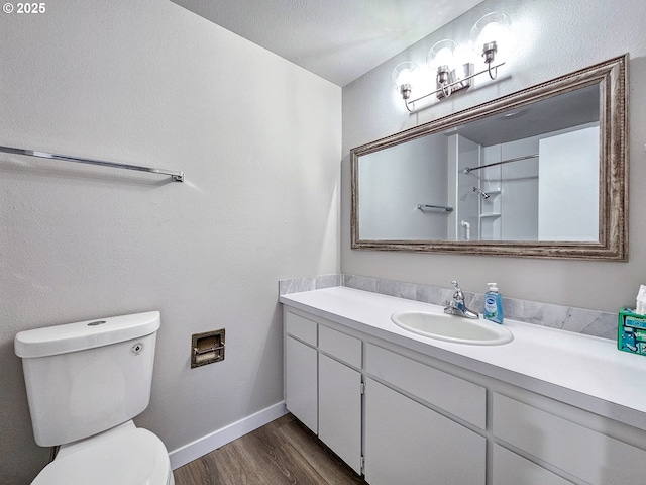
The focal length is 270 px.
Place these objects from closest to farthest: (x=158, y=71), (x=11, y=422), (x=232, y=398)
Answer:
(x=11, y=422) < (x=158, y=71) < (x=232, y=398)

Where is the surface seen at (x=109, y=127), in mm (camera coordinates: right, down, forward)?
(-922, -495, 1187)

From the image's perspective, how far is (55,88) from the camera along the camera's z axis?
3.51 feet

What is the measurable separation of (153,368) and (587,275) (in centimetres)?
190

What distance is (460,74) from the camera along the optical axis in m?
1.39

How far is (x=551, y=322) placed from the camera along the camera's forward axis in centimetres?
113

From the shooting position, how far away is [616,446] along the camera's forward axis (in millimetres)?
638

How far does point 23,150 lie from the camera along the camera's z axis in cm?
94

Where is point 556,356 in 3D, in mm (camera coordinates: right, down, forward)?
(747, 363, 878)

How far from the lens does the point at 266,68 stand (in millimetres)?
1656

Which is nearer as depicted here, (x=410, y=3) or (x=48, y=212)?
(x=48, y=212)

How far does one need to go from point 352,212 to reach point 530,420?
1462 millimetres

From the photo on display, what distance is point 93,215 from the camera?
1153 millimetres

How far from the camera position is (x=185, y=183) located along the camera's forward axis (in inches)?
54.3

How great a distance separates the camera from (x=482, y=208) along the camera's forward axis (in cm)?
135

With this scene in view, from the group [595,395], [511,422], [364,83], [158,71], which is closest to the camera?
[595,395]

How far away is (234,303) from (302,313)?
1.27 feet

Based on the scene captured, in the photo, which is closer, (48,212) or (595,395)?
(595,395)

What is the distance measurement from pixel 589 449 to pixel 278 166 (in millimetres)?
1710

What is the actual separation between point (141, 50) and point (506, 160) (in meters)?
1.74

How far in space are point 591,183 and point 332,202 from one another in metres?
1.38

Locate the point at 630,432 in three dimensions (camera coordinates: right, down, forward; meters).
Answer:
(0.70, 0.43, 0.63)

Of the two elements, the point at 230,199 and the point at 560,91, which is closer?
the point at 560,91
